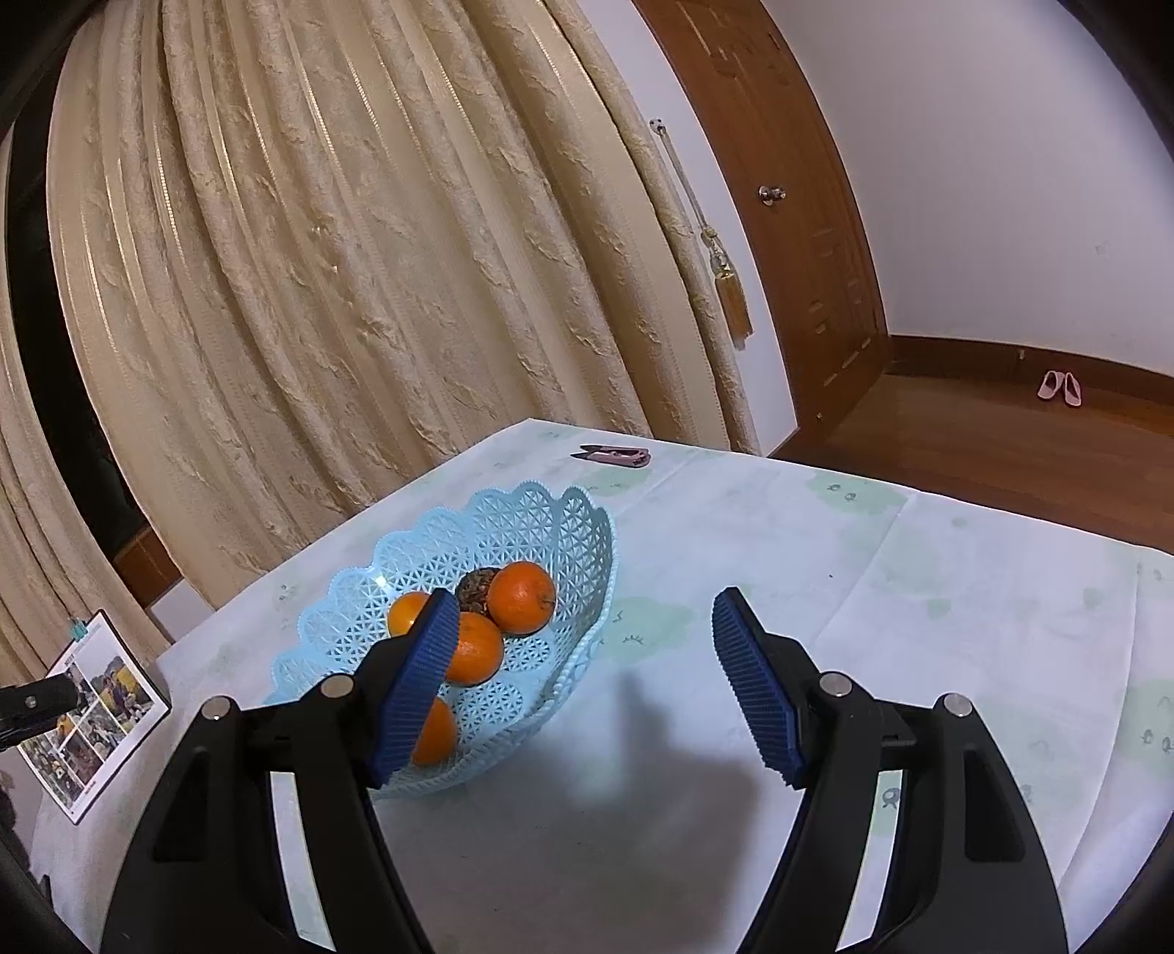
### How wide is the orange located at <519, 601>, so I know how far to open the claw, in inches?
1.4 inches.

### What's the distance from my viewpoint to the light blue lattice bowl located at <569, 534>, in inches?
10.0 inches.

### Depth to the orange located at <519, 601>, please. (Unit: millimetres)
225 millimetres.

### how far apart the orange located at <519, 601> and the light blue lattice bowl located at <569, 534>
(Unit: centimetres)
5.0 centimetres.

